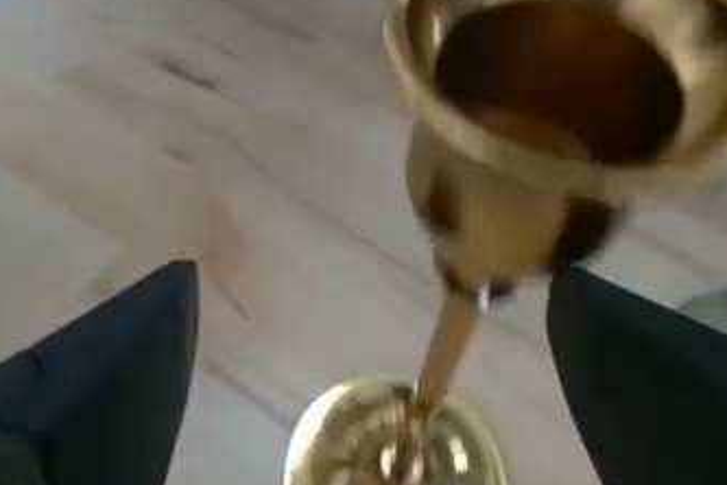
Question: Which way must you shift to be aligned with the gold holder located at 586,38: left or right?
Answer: Right.

